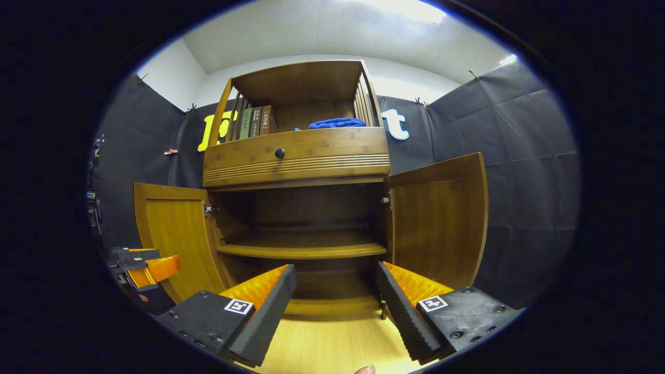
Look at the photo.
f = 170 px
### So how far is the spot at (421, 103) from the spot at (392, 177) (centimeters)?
I get 128.3 cm.

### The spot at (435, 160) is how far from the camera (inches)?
Roughly 43.1 in.

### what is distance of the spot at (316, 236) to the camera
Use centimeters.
63.8 cm.

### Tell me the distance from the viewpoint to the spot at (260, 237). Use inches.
Depth: 24.5 in.

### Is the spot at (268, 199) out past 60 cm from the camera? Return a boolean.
true

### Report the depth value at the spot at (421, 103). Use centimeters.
I'd estimate 113.2 cm.

